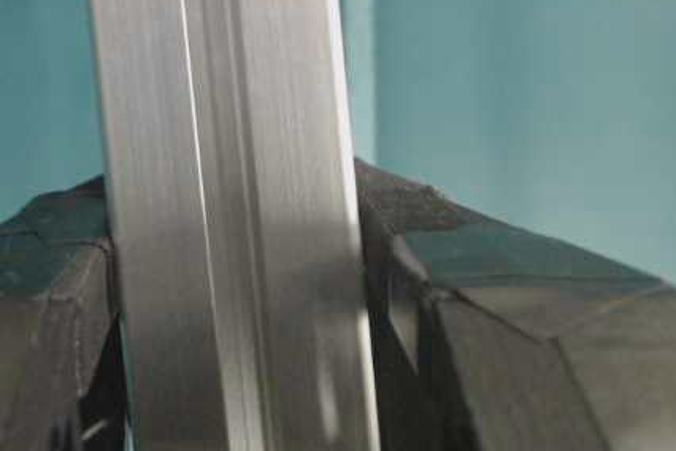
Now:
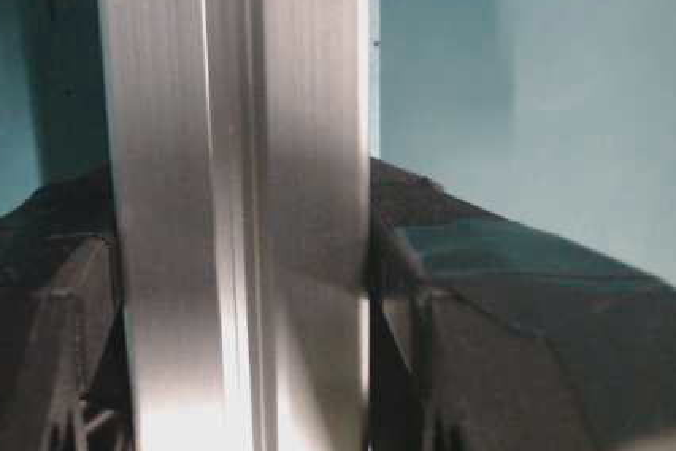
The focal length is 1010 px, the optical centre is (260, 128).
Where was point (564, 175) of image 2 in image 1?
[433, 133]
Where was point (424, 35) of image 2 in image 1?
[377, 78]
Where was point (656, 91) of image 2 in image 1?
[464, 100]
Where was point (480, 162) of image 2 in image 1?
[400, 128]
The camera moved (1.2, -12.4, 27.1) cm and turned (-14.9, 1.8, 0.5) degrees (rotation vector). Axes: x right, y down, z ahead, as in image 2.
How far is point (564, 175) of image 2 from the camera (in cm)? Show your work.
In image 1: (433, 133)
Lens distortion: small
With the camera's turn undone = (433, 133) rotated by (14.9, -1.8, -0.5) degrees = (404, -136)
Disparity in y = -136 - 175 = -311 px
Pixels from centre = -136 - 128 = -264 px
Depth = (focal length * move down - pixels from centre * move ahead) / disparity = (1010 * (-12.4) - (-264) * 27.1) / (-311) = (-12524 - (-7154.4)) / (-311) = -5369.6 / (-311) = 17.3 cm
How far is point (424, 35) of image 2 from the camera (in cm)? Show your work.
In image 1: (377, 78)
Lens distortion: small
With the camera's turn undone = (377, 78) rotated by (14.9, -1.8, -0.5) degrees = (348, -195)
Disparity in y = -195 - 35 = -230 px
Pixels from centre = -195 - 128 = -323 px
Depth = (focal length * move down - pixels from centre * move ahead) / disparity = (1010 * (-12.4) - (-323) * 27.1) / (-230) = (-12524 - (-8753.3)) / (-230) = -3770.7 / (-230) = 16.4 cm
